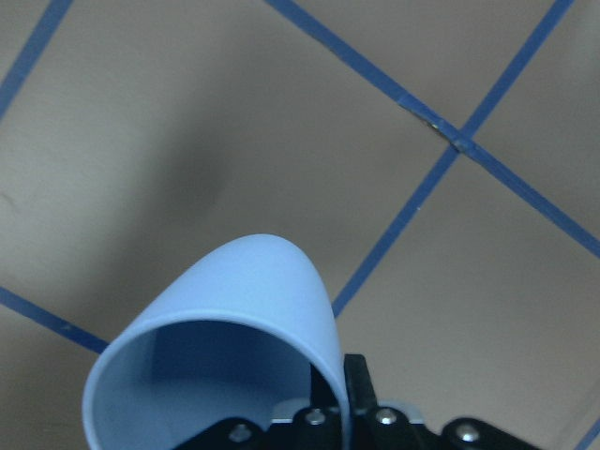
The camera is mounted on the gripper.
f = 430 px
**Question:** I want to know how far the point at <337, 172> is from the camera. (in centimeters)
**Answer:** That's 25.1 cm.

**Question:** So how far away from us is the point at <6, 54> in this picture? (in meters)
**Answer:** 0.219 m or so.

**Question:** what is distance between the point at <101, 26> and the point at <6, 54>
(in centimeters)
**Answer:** It's about 5.0 cm.

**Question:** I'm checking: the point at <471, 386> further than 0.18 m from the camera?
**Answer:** Yes.

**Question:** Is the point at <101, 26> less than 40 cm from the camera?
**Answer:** Yes.

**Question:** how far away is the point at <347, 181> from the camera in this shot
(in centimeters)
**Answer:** The camera is 25.3 cm from the point at <347, 181>.

